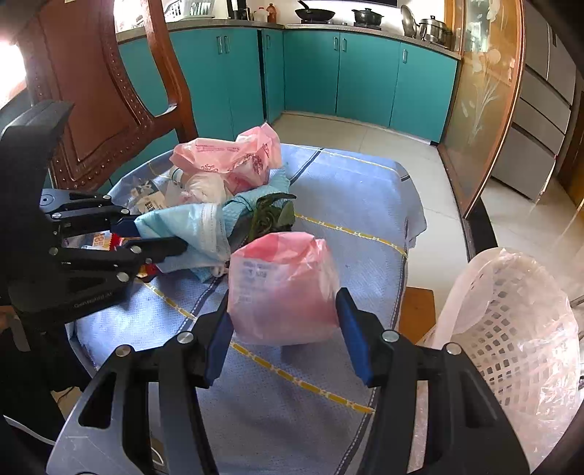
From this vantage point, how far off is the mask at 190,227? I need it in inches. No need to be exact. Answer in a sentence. Seen from the camera, the mask at 190,227 lies at a depth of 6 inches.
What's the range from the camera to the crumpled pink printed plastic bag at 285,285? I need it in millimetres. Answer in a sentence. Along the camera's viewing axis, the crumpled pink printed plastic bag at 285,285 is 100 millimetres out.
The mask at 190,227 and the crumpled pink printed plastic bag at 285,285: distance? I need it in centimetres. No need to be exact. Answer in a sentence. The direct distance between the mask at 190,227 and the crumpled pink printed plastic bag at 285,285 works out to 10 centimetres.
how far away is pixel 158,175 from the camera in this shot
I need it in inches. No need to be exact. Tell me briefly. Pixel 158,175 sits 14 inches from the camera.
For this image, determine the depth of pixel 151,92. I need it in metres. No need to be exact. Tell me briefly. Pixel 151,92 has a depth from the camera of 0.56 metres.
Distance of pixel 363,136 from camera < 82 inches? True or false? true
